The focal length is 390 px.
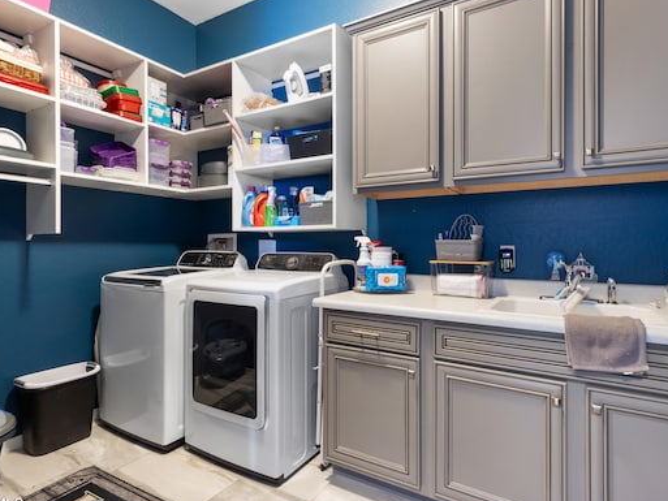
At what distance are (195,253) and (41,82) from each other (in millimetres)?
1335

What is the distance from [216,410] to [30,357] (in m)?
1.26

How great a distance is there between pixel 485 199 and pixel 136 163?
222 cm

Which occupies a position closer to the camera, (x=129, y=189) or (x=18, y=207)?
(x=18, y=207)

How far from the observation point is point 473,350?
1.53 m

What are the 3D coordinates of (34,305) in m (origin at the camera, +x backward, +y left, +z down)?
(-2.39, 1.80, 0.33)

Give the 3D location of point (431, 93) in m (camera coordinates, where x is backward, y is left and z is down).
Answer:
(-1.90, -0.49, -0.78)

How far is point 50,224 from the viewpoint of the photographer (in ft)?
7.24

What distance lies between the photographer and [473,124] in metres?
1.81

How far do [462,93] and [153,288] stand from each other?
76.5 inches

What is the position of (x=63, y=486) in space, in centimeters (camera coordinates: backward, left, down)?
(-190, 130, 113)

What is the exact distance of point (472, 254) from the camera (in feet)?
6.42

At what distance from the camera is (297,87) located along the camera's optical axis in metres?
2.40

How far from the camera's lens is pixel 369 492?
1.84m

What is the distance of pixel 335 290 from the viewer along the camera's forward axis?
229cm

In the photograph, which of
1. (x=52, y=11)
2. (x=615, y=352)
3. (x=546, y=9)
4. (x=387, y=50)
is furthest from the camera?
(x=52, y=11)

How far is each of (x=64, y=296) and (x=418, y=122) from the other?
2.42 metres

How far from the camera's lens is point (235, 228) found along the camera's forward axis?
266 cm

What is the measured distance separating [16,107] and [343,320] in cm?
219

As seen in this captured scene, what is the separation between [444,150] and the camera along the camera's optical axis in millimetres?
1899

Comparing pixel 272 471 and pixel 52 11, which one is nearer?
pixel 272 471

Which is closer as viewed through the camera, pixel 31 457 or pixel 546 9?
pixel 546 9

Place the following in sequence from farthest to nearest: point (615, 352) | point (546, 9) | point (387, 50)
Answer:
1. point (387, 50)
2. point (546, 9)
3. point (615, 352)
